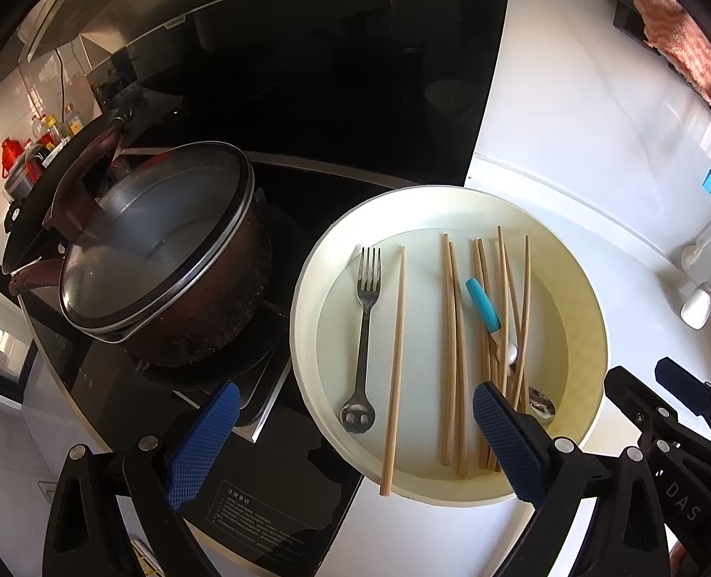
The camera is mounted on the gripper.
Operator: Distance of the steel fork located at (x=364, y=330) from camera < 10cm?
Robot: no
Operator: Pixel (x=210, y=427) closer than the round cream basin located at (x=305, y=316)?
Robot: yes
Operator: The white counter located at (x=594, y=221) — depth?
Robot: 34.4cm
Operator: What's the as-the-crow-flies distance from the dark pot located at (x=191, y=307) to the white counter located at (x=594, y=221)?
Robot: 53.7cm
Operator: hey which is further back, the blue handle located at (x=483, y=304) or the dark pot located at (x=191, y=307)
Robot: the blue handle
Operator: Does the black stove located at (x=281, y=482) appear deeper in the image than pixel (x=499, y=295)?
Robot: no
